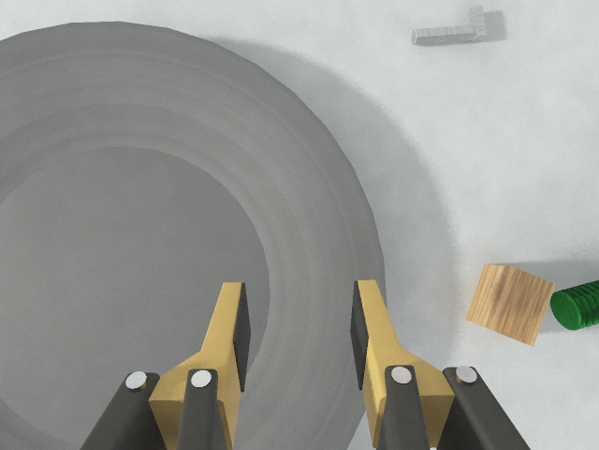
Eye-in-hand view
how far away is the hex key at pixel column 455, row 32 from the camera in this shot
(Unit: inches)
Maybe 8.4 inches.

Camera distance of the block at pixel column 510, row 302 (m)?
I'd say 0.188 meters.

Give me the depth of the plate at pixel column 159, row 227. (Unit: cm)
Maybe 20.5 centimeters.

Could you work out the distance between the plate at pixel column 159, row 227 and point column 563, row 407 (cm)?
Around 23.8 centimeters.

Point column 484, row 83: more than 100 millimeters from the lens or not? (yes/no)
Yes.

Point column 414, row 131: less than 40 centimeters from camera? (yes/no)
Yes.

